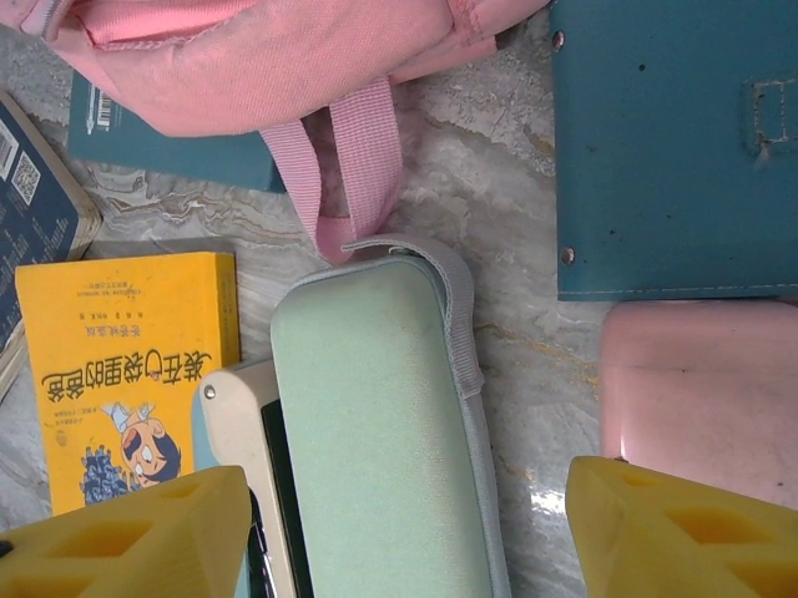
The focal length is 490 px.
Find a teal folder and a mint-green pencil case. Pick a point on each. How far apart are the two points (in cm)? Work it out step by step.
Teal folder: at (673, 138), depth ~ 14.8 cm
Mint-green pencil case: at (375, 425), depth ~ 16.3 cm
Gap in the image plane ~ 13.0 cm
Depth gap = 16.3 - 14.8 = 1.5 cm
Total distance = sqrt(gap in the image plane**2 + depth gap**2) = sqrt(13.0**2 + 1.5**2) = 13.1 cm
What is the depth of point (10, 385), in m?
0.337
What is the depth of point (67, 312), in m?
0.273
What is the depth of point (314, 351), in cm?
17.3
